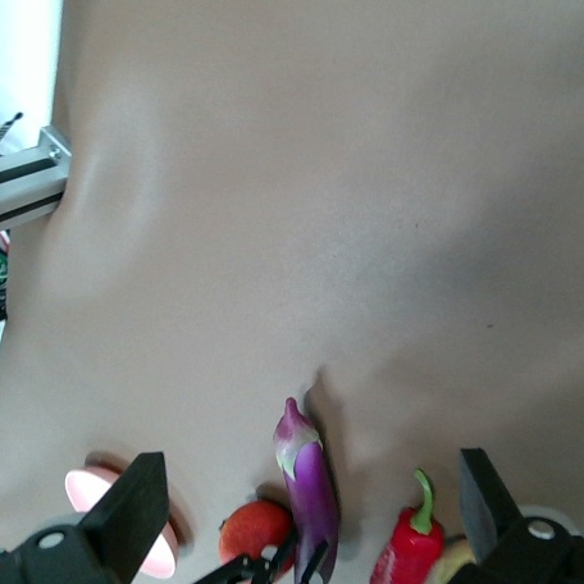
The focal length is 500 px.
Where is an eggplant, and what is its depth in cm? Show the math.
Position in the image: (299, 448)
Edges: (288, 493), (334, 486)
Span in the image = sqrt((334 - 288)^2 + (493 - 486)^2) = 47 px
Physical span ≈ 4.0 cm
Distance = focal length * physical span / span in the image = 500 * 4.0 / 47 = 42.6 cm
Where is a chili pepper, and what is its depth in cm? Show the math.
Position in the image: (413, 551)
Edges: (396, 526), (442, 546)
Span in the image = sqrt((442 - 396)^2 + (546 - 526)^2) = 50 px
Physical span ≈ 3.9 cm
Distance = focal length * physical span / span in the image = 500 * 3.9 / 50 = 39.0 cm
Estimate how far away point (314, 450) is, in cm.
41.5
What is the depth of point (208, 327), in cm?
42.6
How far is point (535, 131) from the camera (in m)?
0.242
